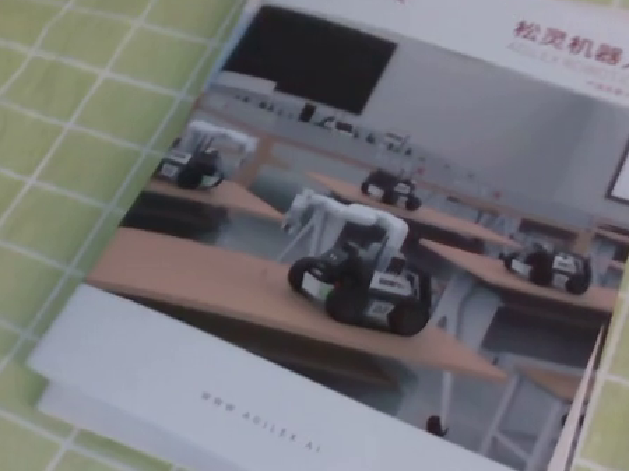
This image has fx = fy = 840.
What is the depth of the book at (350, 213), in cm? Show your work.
Real size: about 21.8 cm
Opposite edges: (173, 143), (610, 316)
Apparent size = sqrt((610 - 173)^2 + (316 - 143)^2) = 470 px
Distance = focal length * real size / apparent size = 840 * 21.8 / 470 = 39.0 cm
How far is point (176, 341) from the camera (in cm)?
37.1
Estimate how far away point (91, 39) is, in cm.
46.7
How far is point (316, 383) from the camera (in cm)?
35.7
